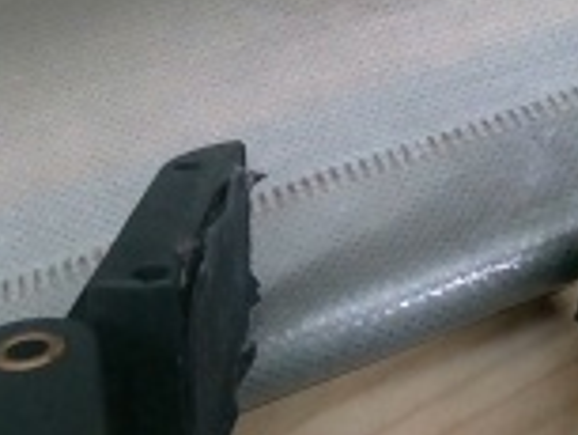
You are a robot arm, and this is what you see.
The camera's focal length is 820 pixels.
1. How far from the camera would you say the spot at pixel (224, 433) is? Don't use digits.
Nine centimetres.
2. How far is the spot at pixel (1, 365) from where the picture was taken? Don't use digits.
Seven centimetres.
3. What is the distance between the camera and the spot at pixel (489, 433)? Don't use digits.
Ten centimetres.
